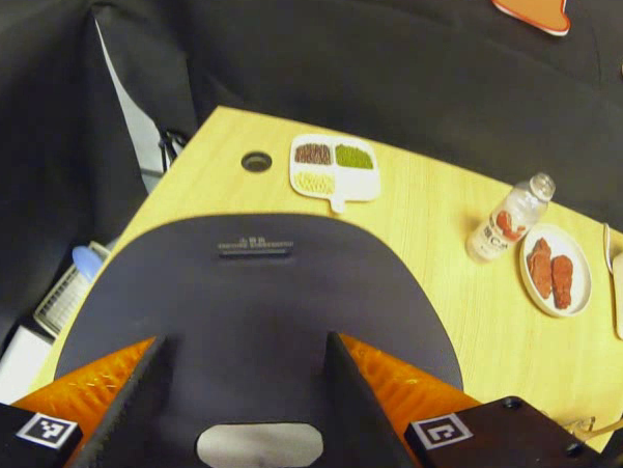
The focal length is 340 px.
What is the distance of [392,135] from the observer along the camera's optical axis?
0.690m

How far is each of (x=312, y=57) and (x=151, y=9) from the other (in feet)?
1.515

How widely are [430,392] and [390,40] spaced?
609 millimetres

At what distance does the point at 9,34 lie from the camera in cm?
33.8

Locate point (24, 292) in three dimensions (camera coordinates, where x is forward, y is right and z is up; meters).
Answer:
(0.688, -0.819, -0.217)

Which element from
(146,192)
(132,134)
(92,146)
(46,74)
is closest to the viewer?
(46,74)

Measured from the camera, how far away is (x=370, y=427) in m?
0.090

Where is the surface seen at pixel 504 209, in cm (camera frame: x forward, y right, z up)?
(43.0, 28.7, 3.5)

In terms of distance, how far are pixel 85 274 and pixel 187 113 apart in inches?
30.96

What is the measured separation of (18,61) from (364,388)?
836 millimetres

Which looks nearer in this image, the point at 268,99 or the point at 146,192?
the point at 268,99

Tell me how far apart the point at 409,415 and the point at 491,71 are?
63.8cm

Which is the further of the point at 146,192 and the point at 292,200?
the point at 146,192

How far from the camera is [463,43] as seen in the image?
45.0 cm

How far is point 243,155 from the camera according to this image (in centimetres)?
61.4

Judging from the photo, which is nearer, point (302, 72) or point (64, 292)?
point (302, 72)

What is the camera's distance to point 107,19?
1.885ft

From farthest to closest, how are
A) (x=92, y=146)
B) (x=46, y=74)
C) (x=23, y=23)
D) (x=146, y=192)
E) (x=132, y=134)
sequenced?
(x=146, y=192), (x=132, y=134), (x=92, y=146), (x=46, y=74), (x=23, y=23)

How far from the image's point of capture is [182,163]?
583mm

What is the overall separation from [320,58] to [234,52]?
0.209 meters

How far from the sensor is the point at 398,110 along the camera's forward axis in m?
0.630

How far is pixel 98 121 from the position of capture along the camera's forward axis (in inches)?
32.16

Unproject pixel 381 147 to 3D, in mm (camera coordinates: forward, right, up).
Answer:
(678, 156, 203)
